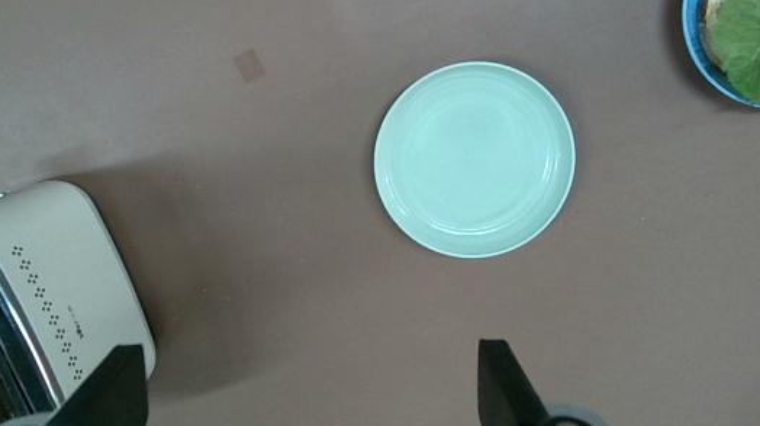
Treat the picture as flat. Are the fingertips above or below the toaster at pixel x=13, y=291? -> In the picture, the fingertips are below the toaster at pixel x=13, y=291.
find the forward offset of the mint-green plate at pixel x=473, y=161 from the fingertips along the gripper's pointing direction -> 41.3 centimeters from the fingertips.
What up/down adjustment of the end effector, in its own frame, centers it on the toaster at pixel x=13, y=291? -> Go 8.2 centimeters down.
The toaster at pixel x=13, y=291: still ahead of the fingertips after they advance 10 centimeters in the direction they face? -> Yes.
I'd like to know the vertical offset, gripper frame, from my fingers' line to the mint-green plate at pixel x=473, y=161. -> 0.6 centimeters up in the wrist view.
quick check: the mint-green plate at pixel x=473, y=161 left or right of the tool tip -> That's right.
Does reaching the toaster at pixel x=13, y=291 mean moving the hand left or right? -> For the toaster at pixel x=13, y=291, it's left.
